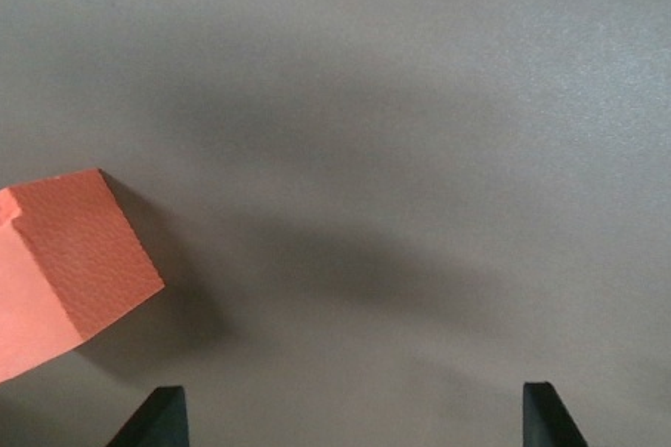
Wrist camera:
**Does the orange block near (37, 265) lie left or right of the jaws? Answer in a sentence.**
Relative to the gripper, the orange block near (37, 265) is on the left.

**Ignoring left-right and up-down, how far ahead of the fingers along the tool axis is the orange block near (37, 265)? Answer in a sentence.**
Measured along the approach axis, the fingertips are short of the orange block near (37, 265) by 3.4 cm.

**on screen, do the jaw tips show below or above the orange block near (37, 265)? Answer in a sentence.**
The jaw tips appear below the orange block near (37, 265) in the picture.

